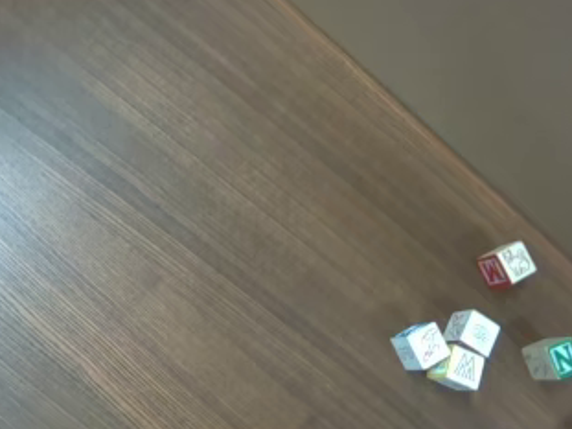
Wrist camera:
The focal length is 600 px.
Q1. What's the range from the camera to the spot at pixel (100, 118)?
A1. 496 mm.

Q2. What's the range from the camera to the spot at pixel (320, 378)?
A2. 497 mm.

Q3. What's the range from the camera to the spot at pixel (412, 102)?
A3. 602 mm.

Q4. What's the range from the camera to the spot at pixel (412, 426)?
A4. 513 mm.

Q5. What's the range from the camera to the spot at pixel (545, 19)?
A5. 488 mm.

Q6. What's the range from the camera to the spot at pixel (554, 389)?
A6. 573 mm.

